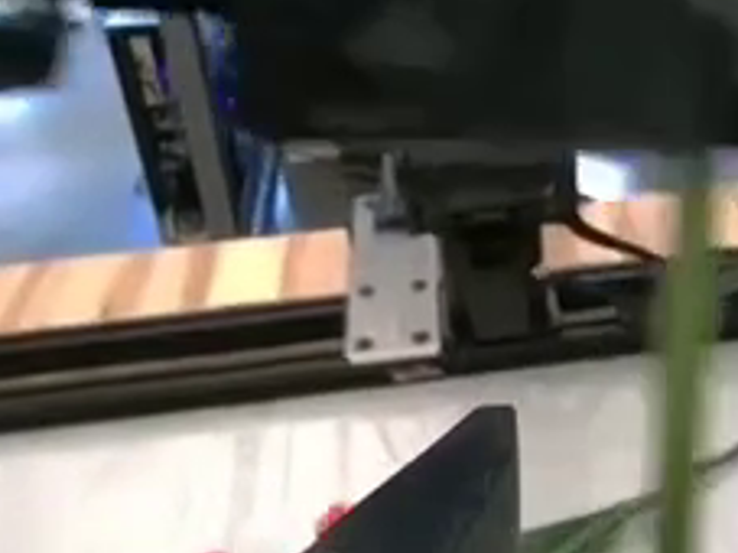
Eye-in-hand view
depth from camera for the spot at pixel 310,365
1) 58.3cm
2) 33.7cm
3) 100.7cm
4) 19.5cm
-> 1) 58.3cm
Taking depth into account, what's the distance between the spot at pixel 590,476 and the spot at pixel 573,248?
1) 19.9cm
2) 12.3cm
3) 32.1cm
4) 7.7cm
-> 1) 19.9cm
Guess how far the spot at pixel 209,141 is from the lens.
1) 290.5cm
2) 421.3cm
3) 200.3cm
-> 3) 200.3cm
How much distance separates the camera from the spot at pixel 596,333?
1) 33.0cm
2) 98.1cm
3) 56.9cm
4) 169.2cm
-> 3) 56.9cm
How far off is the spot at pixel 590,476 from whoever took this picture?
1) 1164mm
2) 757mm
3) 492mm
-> 3) 492mm
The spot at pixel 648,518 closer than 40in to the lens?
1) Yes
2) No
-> 1) Yes
